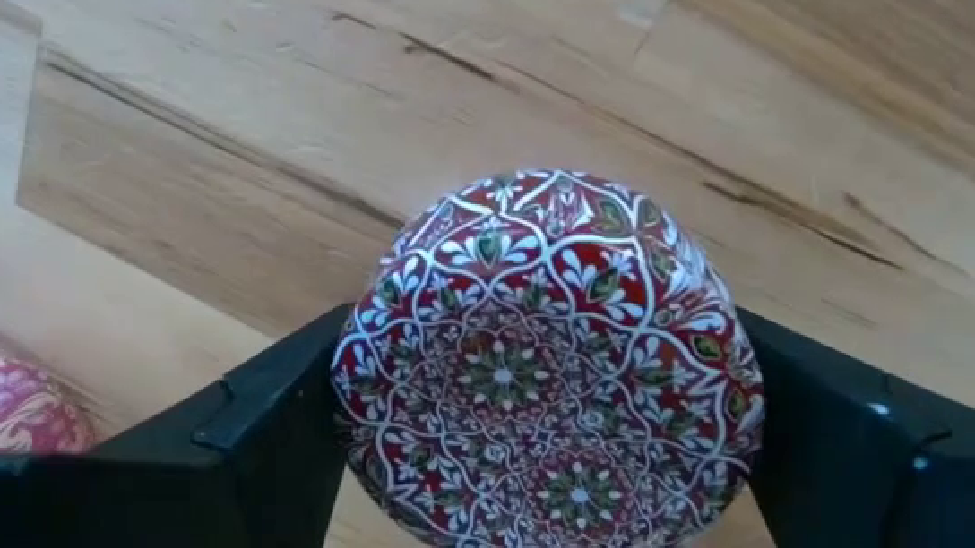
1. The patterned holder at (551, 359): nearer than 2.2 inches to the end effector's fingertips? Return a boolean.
True
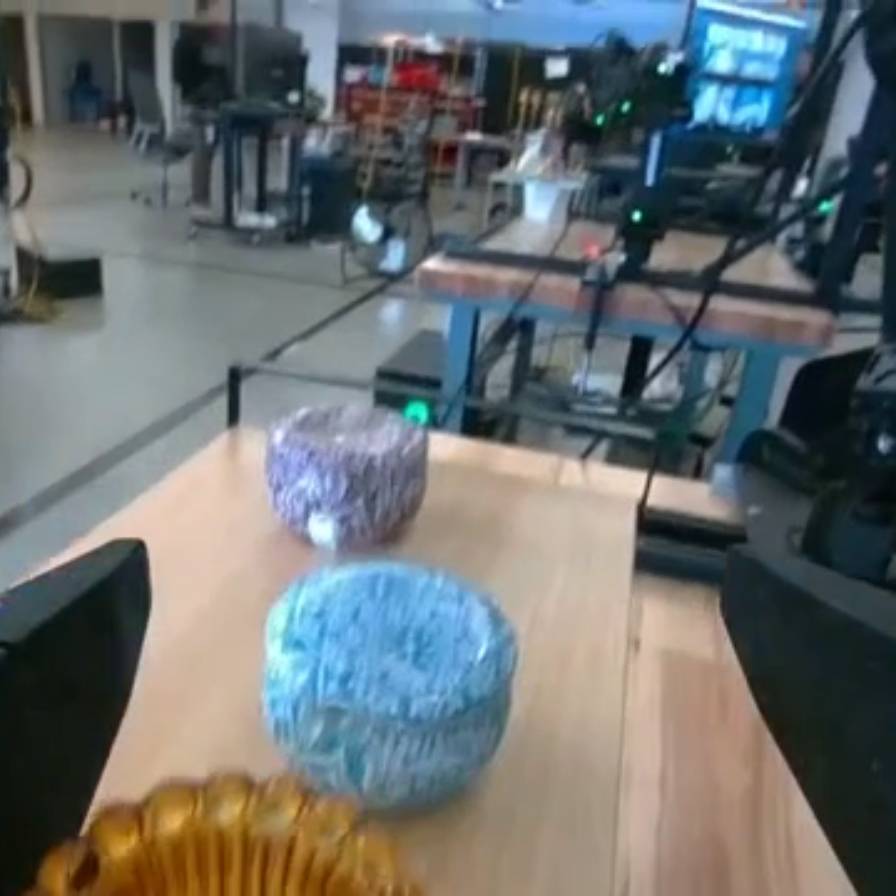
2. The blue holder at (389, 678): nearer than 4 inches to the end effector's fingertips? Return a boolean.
True
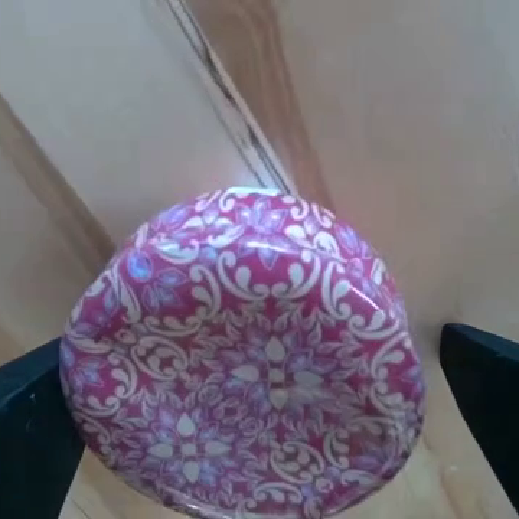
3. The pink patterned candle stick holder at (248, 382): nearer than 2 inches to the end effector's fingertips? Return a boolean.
True
